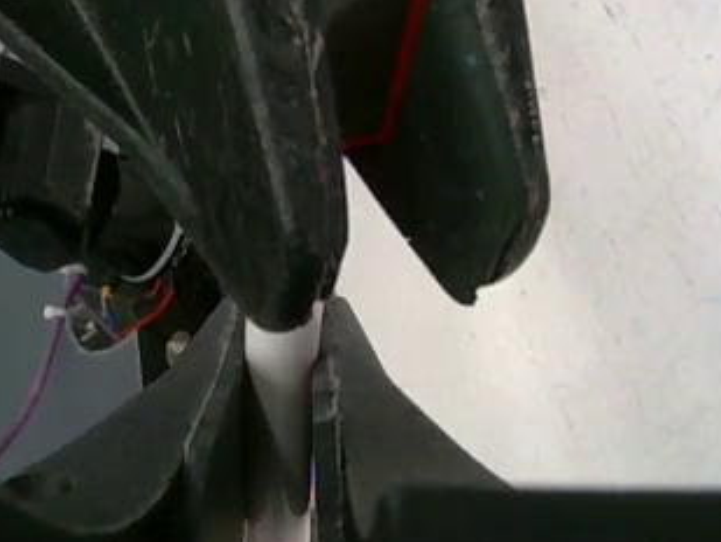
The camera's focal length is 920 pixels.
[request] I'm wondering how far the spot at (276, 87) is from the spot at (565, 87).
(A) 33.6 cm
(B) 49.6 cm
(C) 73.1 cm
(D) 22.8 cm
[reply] (A) 33.6 cm
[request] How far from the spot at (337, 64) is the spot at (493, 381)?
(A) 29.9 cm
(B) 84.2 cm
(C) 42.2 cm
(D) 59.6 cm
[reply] (A) 29.9 cm
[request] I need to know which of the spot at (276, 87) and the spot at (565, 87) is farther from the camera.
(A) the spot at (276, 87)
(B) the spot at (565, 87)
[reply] (B) the spot at (565, 87)
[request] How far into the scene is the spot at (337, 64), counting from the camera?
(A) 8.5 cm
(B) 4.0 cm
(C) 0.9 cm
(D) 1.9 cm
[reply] (A) 8.5 cm
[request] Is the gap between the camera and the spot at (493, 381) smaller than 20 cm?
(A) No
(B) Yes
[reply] (A) No
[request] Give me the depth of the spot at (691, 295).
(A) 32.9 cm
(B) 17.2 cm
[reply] (A) 32.9 cm
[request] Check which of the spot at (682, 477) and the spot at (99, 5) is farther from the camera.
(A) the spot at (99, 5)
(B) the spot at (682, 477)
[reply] (B) the spot at (682, 477)
